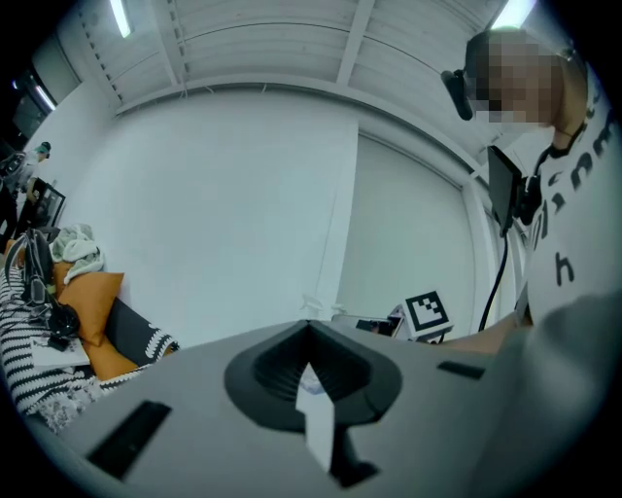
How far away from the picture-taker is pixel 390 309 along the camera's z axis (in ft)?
2.642

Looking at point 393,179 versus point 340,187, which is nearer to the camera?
point 340,187

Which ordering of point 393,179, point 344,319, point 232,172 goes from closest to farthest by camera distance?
1. point 344,319
2. point 232,172
3. point 393,179

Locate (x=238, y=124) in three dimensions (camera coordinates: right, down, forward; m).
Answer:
(-0.517, -0.941, 0.848)

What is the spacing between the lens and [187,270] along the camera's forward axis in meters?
0.560

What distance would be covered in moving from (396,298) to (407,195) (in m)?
0.843

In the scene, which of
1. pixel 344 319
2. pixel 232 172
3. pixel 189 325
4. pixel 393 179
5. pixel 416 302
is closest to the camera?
pixel 416 302

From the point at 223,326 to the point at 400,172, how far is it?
5.552 feet

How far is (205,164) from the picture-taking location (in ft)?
2.360

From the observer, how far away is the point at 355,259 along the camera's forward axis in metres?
0.852

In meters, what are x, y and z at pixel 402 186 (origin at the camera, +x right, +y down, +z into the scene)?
(0.823, -0.539, 1.079)

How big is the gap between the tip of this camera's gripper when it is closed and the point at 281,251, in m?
0.543

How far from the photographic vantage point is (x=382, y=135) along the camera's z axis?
1.141 m

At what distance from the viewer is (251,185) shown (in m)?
0.711

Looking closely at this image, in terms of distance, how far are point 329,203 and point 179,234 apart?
2.578 ft

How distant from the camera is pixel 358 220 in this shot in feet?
3.021

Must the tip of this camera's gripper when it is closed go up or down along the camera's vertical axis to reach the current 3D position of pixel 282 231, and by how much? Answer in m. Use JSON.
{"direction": "up", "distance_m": 0.134}

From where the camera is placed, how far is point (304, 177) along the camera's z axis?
761mm

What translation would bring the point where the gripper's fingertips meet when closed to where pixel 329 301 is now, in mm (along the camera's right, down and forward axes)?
(89, 172, 494)

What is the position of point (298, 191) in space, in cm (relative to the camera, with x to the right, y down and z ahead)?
(-4.4, -30.0, 73.2)

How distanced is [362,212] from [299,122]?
0.837 meters

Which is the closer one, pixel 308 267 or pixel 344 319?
pixel 344 319

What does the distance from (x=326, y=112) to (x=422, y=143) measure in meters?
1.016

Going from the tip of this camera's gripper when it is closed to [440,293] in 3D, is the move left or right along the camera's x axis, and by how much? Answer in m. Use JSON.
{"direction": "right", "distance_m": 0.193}

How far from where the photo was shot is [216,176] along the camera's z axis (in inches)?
27.73

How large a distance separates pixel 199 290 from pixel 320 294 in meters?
0.530
